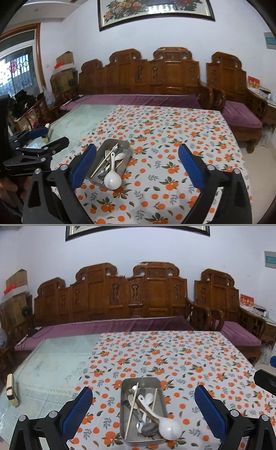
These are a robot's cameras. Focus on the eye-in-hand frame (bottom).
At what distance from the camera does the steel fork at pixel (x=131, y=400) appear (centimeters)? 34.7 cm.
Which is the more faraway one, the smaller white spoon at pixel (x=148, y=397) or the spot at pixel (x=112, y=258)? The spot at pixel (x=112, y=258).
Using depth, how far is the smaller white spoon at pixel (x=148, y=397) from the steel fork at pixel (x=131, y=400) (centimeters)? 5.4 cm.
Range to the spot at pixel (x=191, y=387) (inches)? 15.8 in.
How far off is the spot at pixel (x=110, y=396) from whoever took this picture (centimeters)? 38.9 cm.
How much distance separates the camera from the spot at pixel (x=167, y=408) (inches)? 13.3 in.
